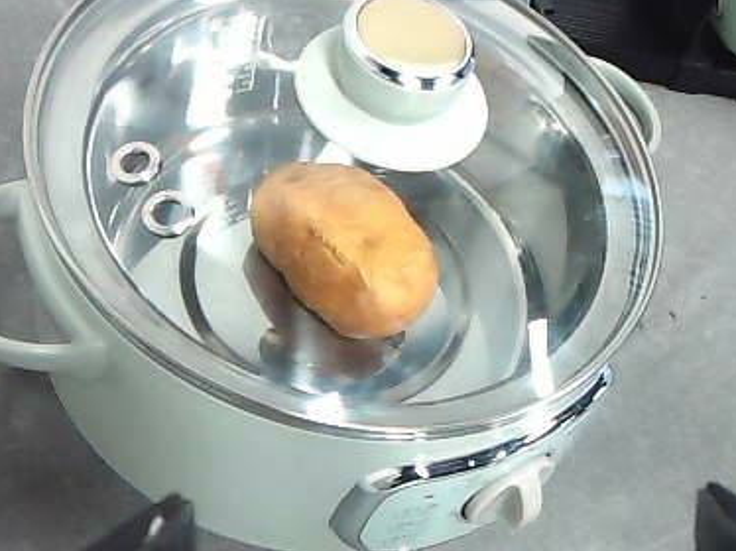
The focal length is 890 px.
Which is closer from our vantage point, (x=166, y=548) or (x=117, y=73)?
(x=166, y=548)

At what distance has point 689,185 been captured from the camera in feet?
1.915

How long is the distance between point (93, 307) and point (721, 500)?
22.4 centimetres

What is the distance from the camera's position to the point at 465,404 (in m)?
0.303

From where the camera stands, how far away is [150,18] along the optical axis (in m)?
0.372

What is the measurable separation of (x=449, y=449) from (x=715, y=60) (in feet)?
1.478

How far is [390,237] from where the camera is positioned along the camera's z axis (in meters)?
0.377

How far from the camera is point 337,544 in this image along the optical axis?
1.155 ft

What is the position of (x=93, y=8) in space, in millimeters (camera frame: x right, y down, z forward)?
(-102, -100, 353)

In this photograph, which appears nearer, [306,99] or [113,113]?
[306,99]

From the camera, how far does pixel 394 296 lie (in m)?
0.370

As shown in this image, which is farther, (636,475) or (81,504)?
(636,475)

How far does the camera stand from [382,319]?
1.225 feet

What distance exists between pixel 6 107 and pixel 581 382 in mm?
353

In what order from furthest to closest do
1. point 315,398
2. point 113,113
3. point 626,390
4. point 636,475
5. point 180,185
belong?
1. point 626,390
2. point 636,475
3. point 180,185
4. point 113,113
5. point 315,398

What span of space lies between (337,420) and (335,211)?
122mm

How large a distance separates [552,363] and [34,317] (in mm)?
250

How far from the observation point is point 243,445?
298mm

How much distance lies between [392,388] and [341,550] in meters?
0.083

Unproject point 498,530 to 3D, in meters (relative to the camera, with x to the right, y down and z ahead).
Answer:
(0.063, 0.122, 0.422)

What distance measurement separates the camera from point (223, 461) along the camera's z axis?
31.2 centimetres

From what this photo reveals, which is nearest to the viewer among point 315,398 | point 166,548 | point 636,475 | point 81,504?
point 166,548

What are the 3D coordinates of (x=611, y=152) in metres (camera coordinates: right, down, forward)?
(0.108, -0.055, 0.391)
